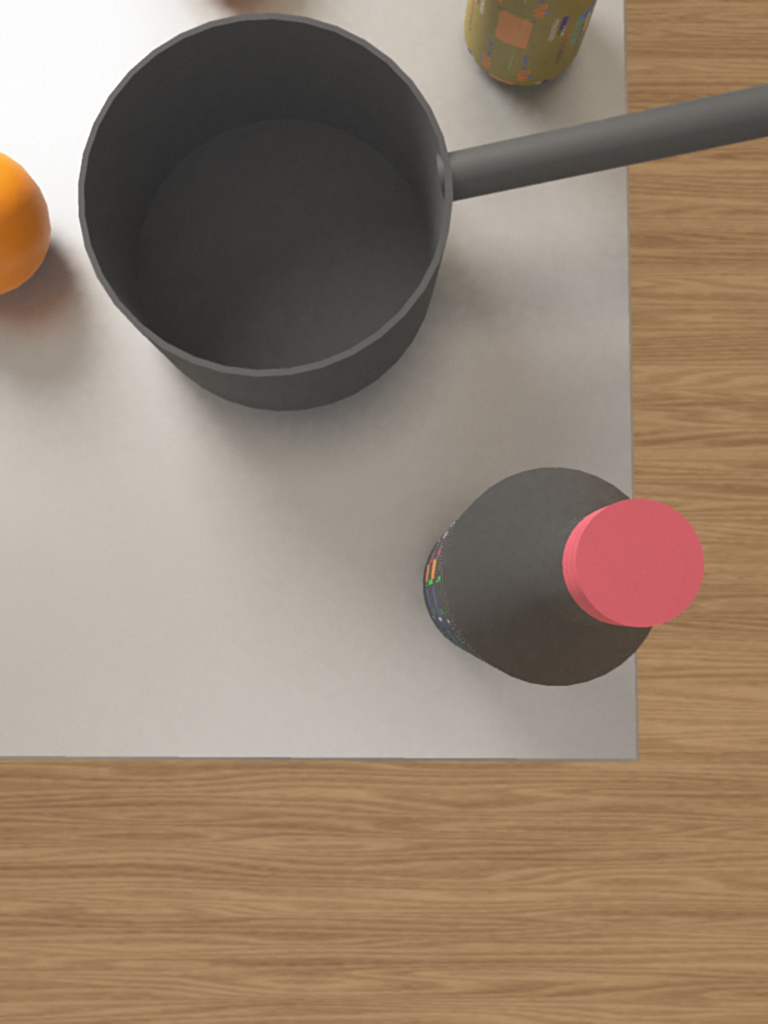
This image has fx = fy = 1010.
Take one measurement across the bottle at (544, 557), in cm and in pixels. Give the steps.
Real size ≈ 7.3 cm
Edges: (482, 495), (636, 649)
Size in pixels = √((636 − 482)² + (649 − 495)²) = 218 px
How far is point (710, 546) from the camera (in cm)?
114.5
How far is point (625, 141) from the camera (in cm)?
44.5
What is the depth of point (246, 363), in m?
0.541
